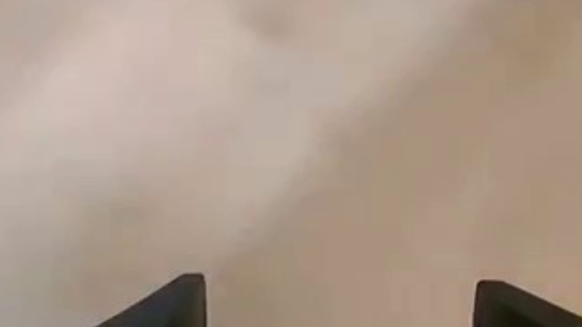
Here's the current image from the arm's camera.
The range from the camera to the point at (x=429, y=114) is 25 cm.
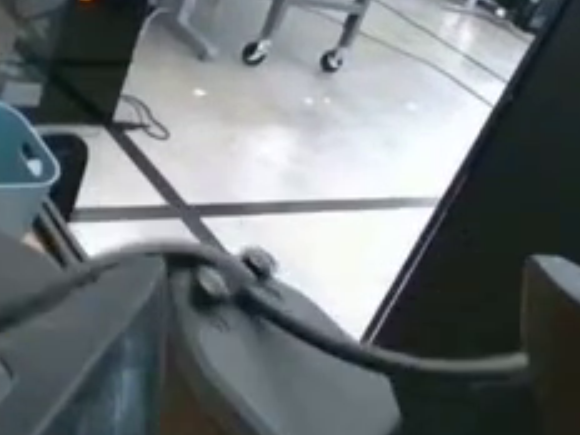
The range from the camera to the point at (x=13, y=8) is 249 cm.
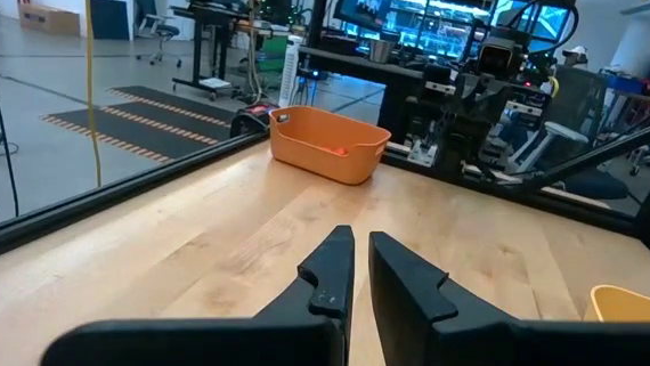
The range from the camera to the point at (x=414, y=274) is 8 cm.
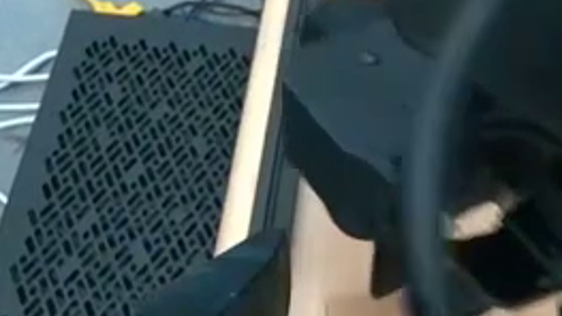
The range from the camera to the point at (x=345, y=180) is 17 cm.
